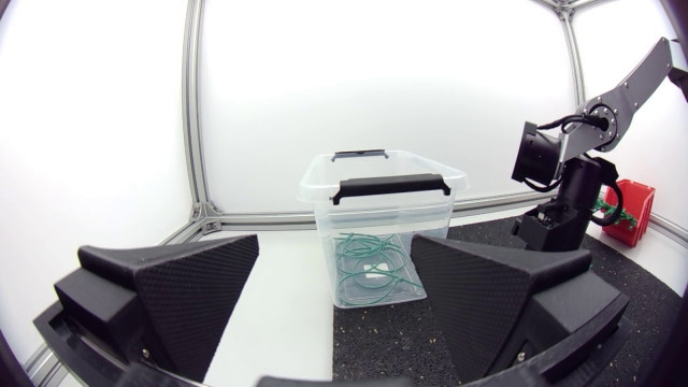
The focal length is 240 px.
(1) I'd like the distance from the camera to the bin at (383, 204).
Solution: The camera is 24.3 cm from the bin at (383, 204).
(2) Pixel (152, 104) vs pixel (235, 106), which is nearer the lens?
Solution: Pixel (152, 104), by the look of it.
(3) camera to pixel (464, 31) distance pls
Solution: It's 54.1 cm away.
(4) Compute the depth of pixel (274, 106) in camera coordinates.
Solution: Roughly 59.1 cm from the viewpoint.
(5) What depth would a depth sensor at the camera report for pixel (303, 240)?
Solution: 53.8 cm or so.
